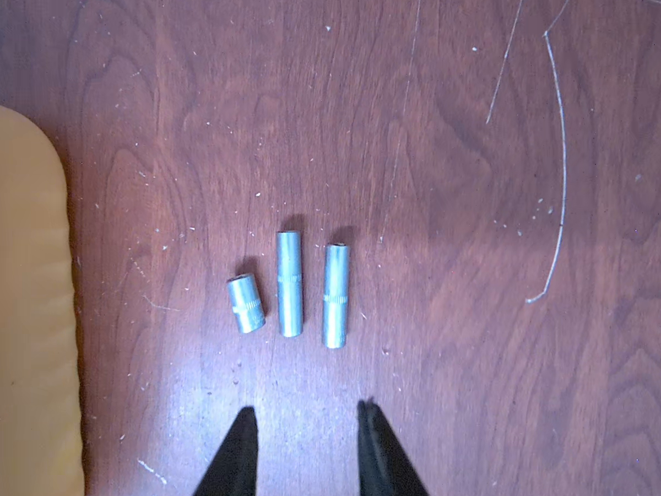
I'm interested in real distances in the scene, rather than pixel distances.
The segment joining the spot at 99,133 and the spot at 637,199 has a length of 0.256 meters.
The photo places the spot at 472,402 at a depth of 0.184 meters.
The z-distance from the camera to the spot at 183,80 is 0.176 meters.
